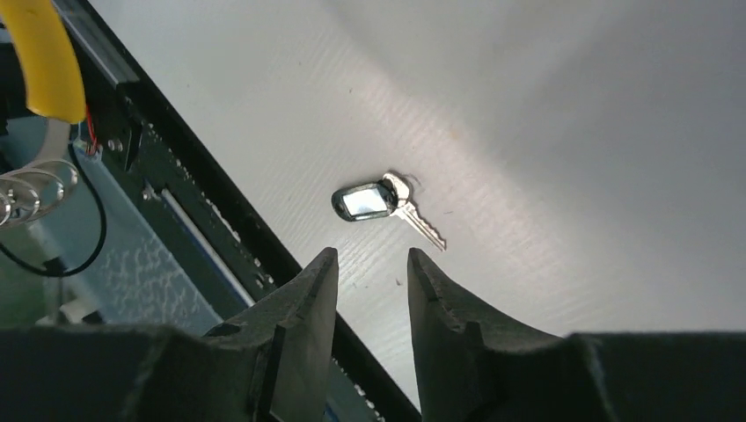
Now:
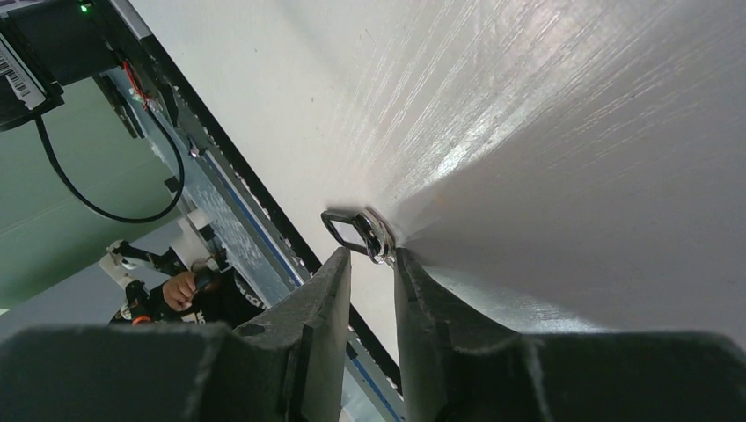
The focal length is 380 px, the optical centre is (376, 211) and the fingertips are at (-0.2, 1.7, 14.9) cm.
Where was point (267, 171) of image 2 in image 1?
[263, 179]
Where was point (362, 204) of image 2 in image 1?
[384, 169]
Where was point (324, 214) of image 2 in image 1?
[336, 194]
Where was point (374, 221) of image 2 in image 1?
[396, 179]
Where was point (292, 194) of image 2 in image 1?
[291, 193]
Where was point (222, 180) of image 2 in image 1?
[176, 218]
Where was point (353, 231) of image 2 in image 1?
[372, 196]
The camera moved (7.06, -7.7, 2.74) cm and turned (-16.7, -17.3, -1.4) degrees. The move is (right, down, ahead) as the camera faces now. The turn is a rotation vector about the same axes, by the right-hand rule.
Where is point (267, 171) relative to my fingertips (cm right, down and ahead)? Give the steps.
Same point in image 1: (263, 179)
Lens distortion: small
Without the rotation = (263, 179) rotated by (16.7, 17.3, 1.4) degrees = (380, 63)
Shift in x = 380 − 267 = 113 px
Pixels from centre = 380 − 376 = 4 px
Depth = (focal length × move right − pixels from centre × move ahead) ÷ shift = (380 × 7.06 − 4 × 2.74) ÷ 113 = (2682.8 − 10.96) ÷ 113 = 2671.84 ÷ 113 = 23.6 cm
Right of the camera = (x − centre x) × depth ÷ focal length = (267 − 376) × 23.6 ÷ 380 = -6.8 cm
Down from the camera = (y − centre y) × depth ÷ focal length = (171 − 211) × 23.6 ÷ 380 = -2.5 cm
Offset = (right, down, depth) − fingertips = (-6.8, -2.5, 23.6) − (-0.2, 1.7, 14.9) = (-6.6, -4.2, 8.7) cm
Would closing now pinch that exact spot? no
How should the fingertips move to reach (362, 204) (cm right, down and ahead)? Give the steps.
Same point in image 1: (384, 169)
Lens distortion: small
Without the rotation = (384, 169) rotated by (16.7, 17.3, 1.4) degrees = (513, 44)
Shift in y = 44 − 204 = -160 px
Pixels from centre = 44 − 211 = -167 px
Depth = (focal length × move down − pixels from centre × move ahead) ÷ shift = (380 × (-7.7) − (-167) × 2.74) ÷ (-160) = (-2926 − (-457.58)) ÷ (-160) = -2468.42 ÷ (-160) = 15.4 cm
Right of the camera = (x − centre x) × depth ÷ focal length = (362 − 376) × 15.4 ÷ 380 = -0.6 cm
Down from the camera = (y − centre y) × depth ÷ focal length = (204 − 211) × 15.4 ÷ 380 = -0.3 cm
Offset = (right, down, depth) − fingertips = (-0.6, -0.3, 15.4) − (-0.2, 1.7, 14.9) = (-0.4, -2.0, 0.5) cm
Would closing now pinch that exact spot? no
